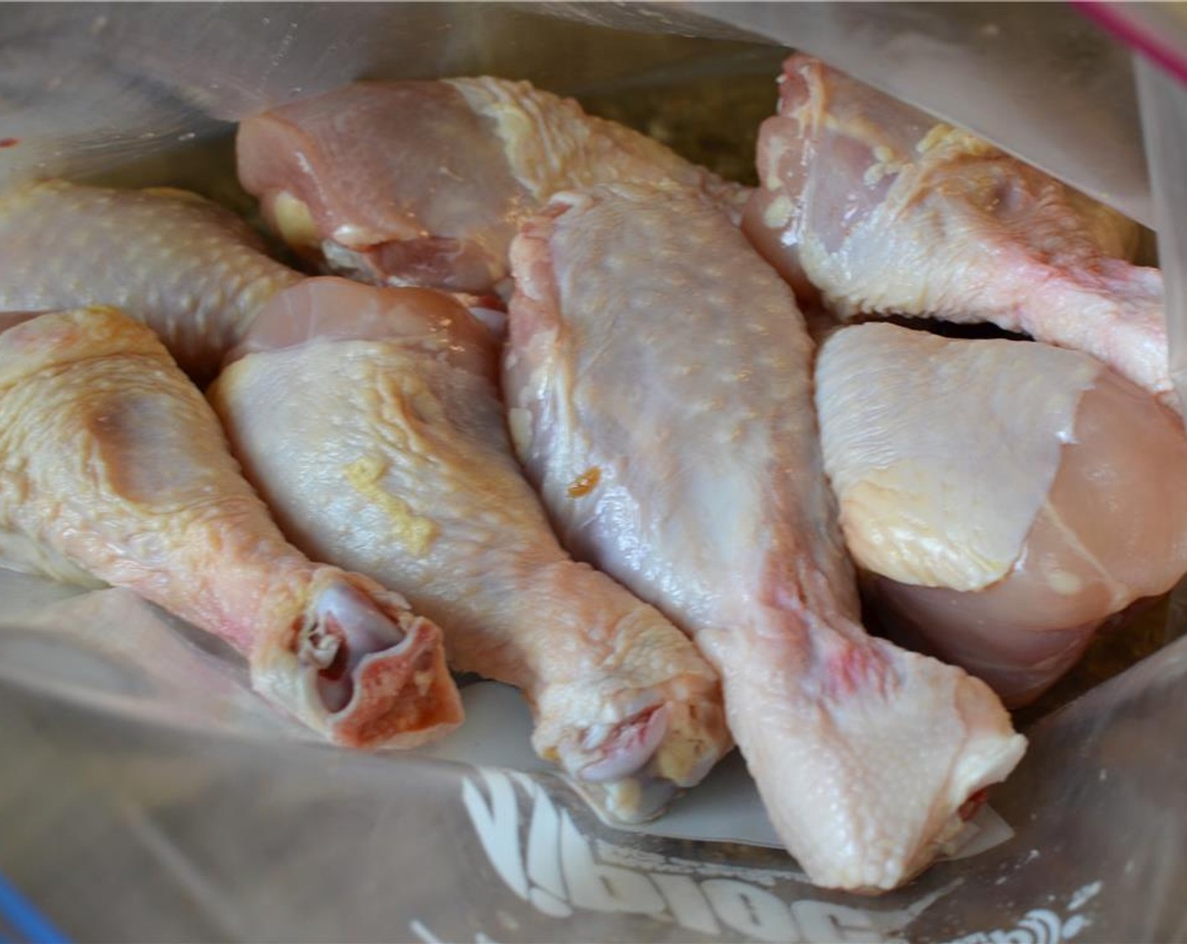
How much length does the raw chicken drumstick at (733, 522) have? Along its longest axis, the raw chicken drumstick at (733, 522) measures 129 mm.
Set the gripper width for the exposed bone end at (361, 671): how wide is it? From the image, the width of the exposed bone end at (361, 671) is estimated at 32 mm.
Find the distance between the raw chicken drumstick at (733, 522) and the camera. Along the camera's viewing axis, the raw chicken drumstick at (733, 522) is 343 mm out.
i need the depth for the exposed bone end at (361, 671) The estimated depth of the exposed bone end at (361, 671) from the camera is 318 mm.
